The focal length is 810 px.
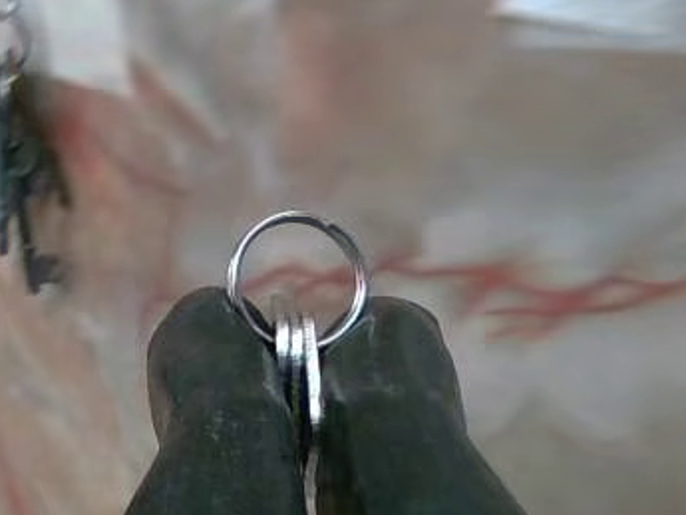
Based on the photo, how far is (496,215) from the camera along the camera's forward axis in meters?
0.213

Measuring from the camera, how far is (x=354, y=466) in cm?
6.7

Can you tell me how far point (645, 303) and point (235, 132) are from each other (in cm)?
12.3

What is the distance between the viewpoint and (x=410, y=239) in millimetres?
227

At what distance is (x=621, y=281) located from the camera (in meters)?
0.202

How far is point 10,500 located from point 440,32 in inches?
12.67

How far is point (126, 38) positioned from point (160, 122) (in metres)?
0.028

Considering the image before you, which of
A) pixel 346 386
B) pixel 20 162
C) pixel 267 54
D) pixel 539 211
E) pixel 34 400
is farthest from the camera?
pixel 34 400

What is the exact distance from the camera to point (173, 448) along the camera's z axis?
0.228 feet

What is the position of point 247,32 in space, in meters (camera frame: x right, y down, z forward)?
(-0.027, -0.064, 0.231)

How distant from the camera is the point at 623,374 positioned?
0.688ft

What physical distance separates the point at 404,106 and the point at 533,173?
3.8 cm

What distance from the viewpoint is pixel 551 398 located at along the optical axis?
0.726ft

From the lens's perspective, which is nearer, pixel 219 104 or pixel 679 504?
pixel 679 504

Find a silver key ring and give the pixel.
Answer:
[295, 275]

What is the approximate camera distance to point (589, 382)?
0.215 meters

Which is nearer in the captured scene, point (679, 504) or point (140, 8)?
point (679, 504)

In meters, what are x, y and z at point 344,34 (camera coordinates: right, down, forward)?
(0.000, -0.059, 0.217)
